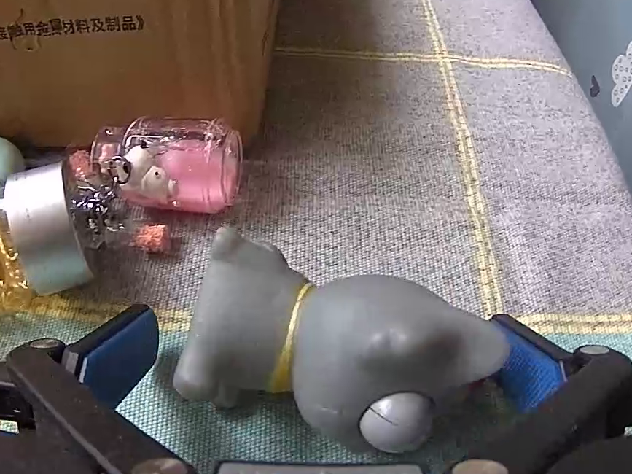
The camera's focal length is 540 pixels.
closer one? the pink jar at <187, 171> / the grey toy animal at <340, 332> the grey toy animal
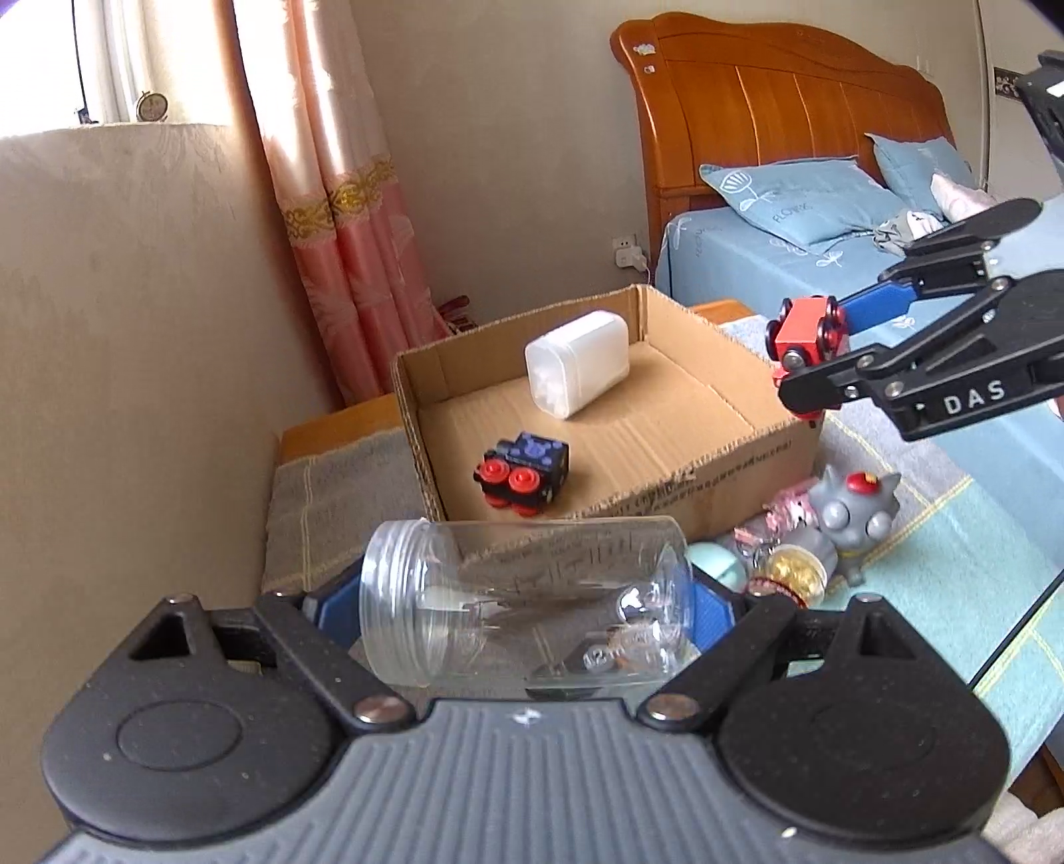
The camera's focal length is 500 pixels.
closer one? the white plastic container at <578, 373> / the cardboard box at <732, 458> the cardboard box
